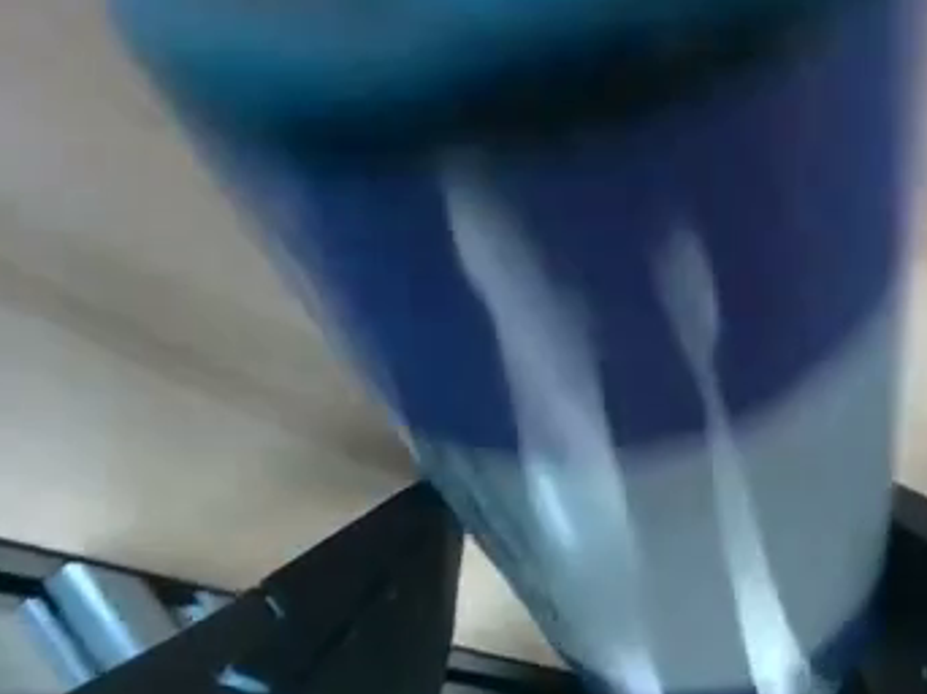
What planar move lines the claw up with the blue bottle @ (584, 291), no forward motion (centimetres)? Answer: Needs 1.0 centimeters to the left and 3.9 centimeters up to point at the blue bottle @ (584, 291).
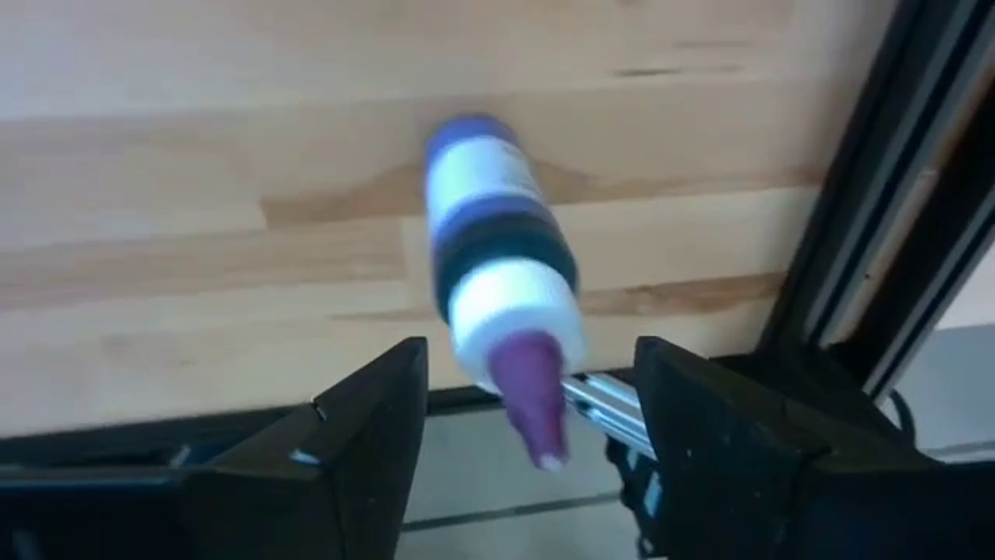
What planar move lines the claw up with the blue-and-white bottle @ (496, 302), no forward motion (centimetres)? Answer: Needs 1.0 centimeters to the left and 1.6 centimeters up to point at the blue-and-white bottle @ (496, 302).
